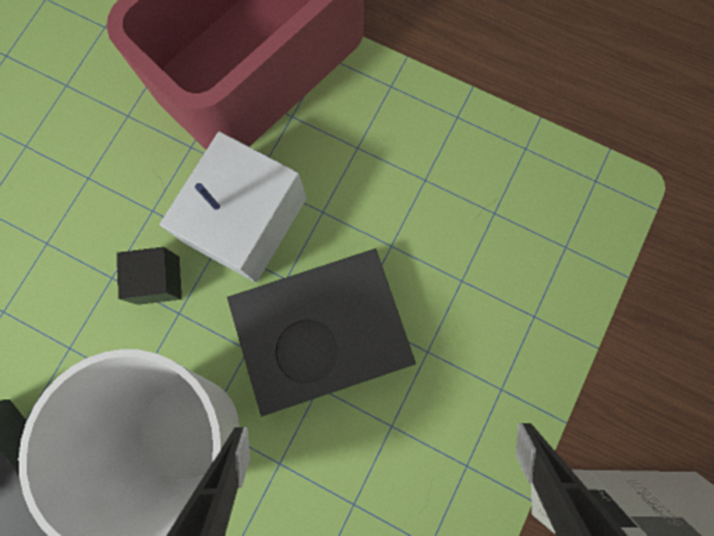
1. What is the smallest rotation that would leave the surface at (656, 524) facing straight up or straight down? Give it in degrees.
~74 degrees
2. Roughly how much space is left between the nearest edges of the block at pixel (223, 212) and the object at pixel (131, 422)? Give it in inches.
~2.3 inches
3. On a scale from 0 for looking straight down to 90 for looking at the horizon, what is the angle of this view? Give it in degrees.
~11 degrees
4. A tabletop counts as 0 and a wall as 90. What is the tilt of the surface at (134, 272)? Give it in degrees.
~0 degrees
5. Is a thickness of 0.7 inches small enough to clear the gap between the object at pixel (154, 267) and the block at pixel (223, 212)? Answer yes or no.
no
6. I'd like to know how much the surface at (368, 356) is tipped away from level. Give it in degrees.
~0 degrees
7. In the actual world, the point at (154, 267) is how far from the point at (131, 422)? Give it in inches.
~3.5 inches
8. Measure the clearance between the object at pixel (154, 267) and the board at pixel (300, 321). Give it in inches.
~1.2 inches
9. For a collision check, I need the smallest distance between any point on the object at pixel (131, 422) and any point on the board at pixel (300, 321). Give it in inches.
~0.5 inches
